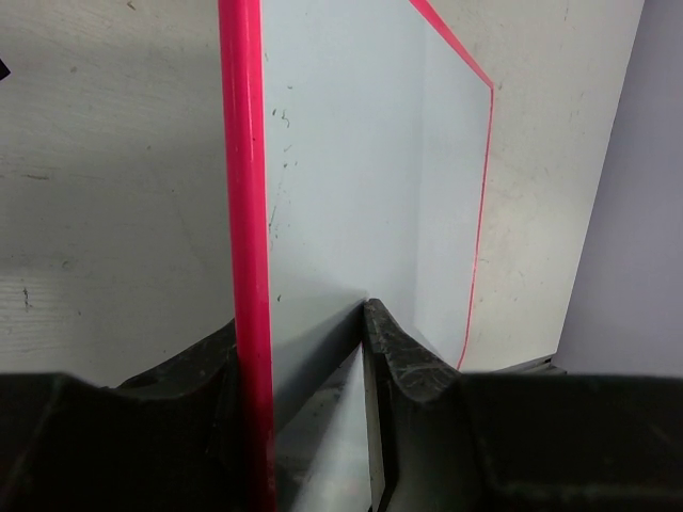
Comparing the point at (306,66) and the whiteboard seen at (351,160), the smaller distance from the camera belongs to the point at (306,66).
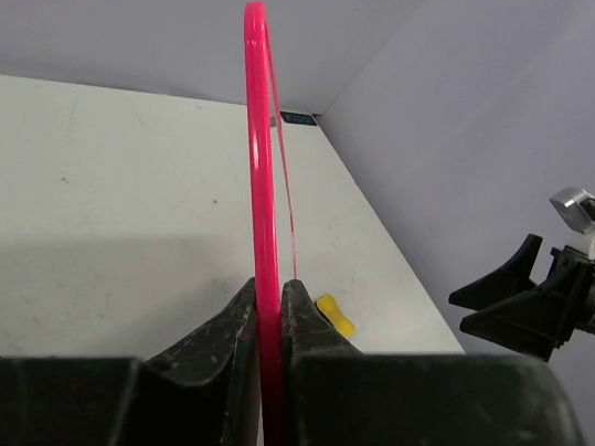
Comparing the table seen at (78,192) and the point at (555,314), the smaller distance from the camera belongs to the point at (555,314).
